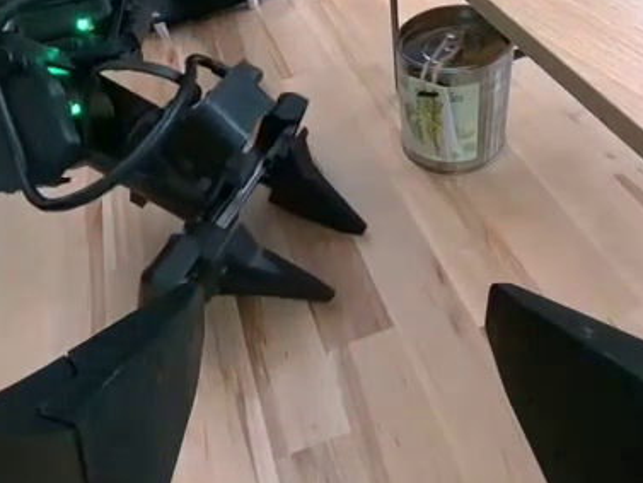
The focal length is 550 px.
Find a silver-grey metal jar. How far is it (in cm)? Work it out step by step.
Pixel: (454, 53)
Edges: (454, 5), (454, 171)
Apparent size = 171 − 5 = 166 px
Physical size ≈ 11.5 cm
Depth = focal length × physical size / apparent size = 550 × 11.5 / 166 = 38.1 cm
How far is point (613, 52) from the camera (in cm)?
23.5
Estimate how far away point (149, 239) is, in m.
0.422
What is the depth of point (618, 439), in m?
0.070
